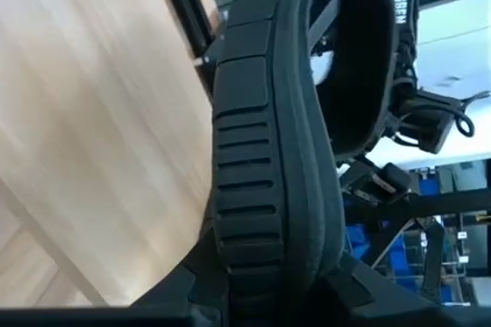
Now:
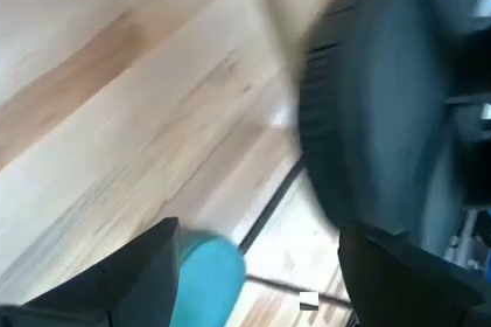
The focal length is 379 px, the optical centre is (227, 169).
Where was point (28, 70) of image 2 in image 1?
out of view
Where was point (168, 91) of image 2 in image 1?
out of view
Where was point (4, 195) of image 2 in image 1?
out of view
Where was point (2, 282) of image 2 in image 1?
out of view
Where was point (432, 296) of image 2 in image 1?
on the gripper
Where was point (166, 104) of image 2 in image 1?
out of view
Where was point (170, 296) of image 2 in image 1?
on the gripper
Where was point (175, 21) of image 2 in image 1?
out of view
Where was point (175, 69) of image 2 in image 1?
out of view
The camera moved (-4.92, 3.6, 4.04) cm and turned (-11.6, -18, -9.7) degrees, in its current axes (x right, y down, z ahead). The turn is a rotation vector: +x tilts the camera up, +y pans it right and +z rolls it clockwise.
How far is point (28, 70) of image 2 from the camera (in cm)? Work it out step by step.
Match in image 1: out of view, so can't triangulate
Depth by eye ≈ 21.3 cm
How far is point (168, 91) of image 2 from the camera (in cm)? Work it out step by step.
Match in image 1: out of view, so can't triangulate
Depth by eye ≈ 28.9 cm
